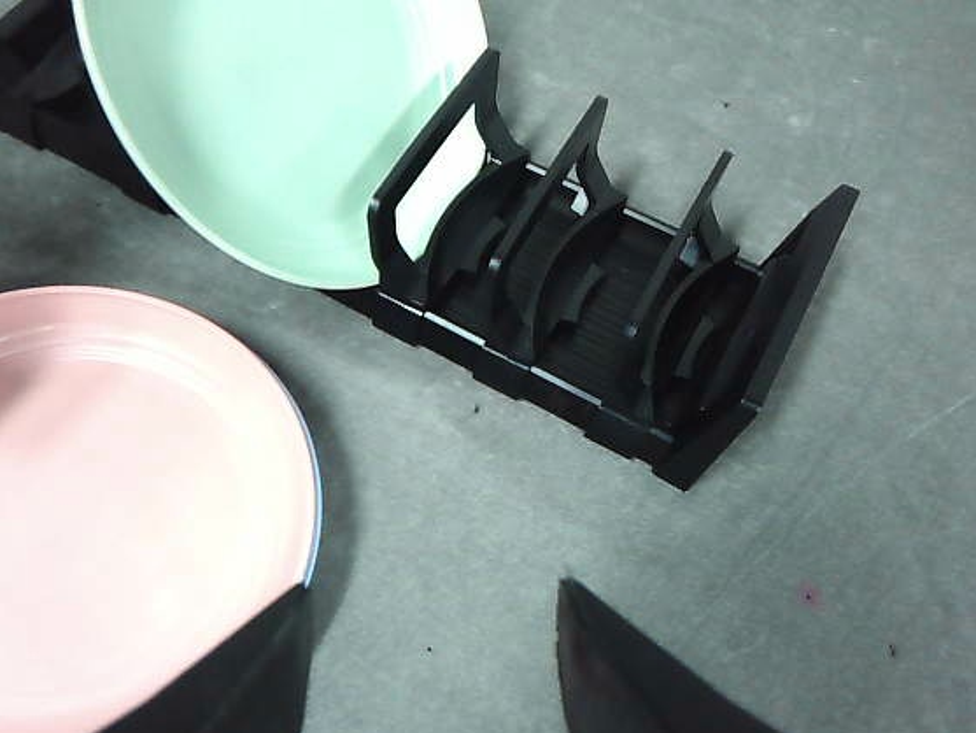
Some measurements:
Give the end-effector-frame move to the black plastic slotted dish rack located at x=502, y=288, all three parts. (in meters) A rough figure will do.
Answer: right: 0.03, then up: 0.01, then forward: 0.21
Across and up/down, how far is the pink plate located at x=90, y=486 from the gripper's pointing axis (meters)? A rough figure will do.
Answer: left: 0.14, then down: 0.07
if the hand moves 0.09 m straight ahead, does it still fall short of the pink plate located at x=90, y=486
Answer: yes
